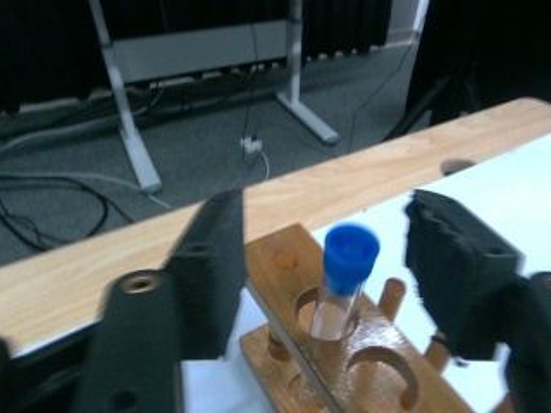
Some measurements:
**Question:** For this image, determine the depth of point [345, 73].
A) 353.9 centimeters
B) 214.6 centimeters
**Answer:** B)

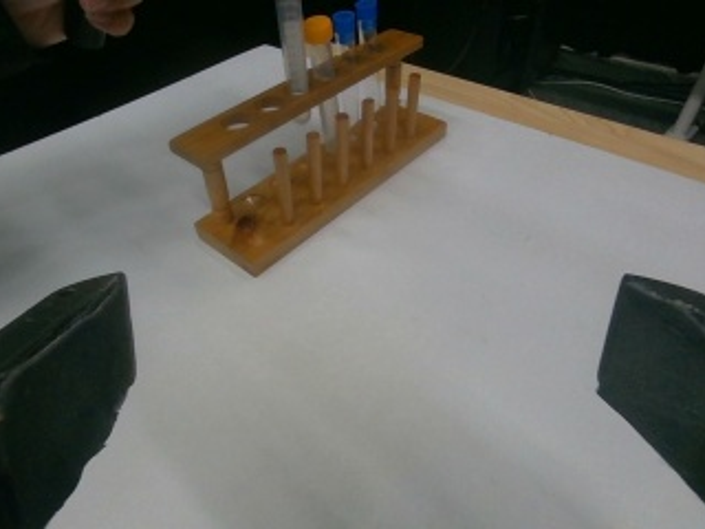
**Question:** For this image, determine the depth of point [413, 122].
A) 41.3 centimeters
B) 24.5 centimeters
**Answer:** A)

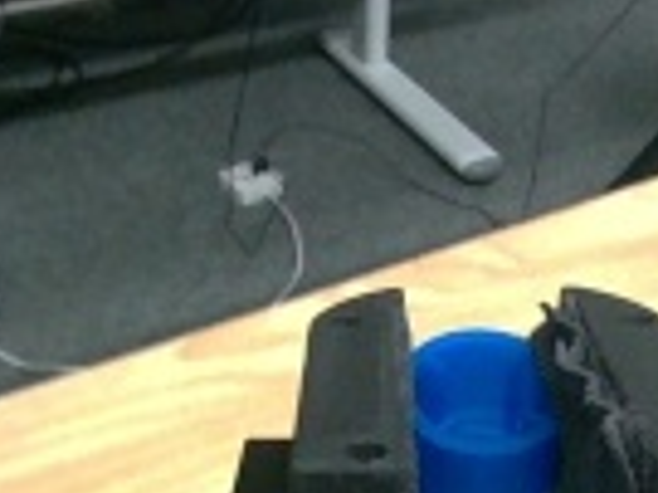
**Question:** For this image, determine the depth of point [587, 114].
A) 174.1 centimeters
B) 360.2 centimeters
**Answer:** A)

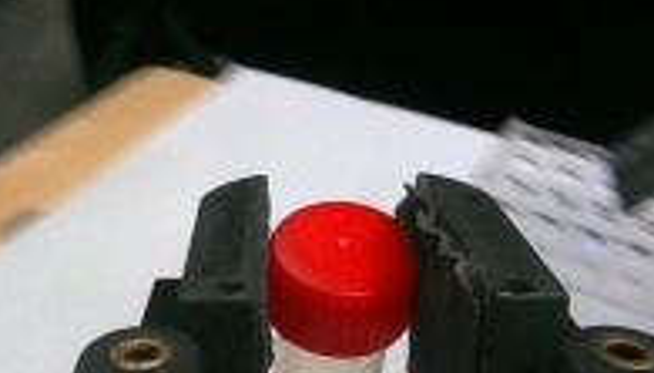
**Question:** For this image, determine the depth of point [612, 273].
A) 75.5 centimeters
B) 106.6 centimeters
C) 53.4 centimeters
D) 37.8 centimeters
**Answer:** D)

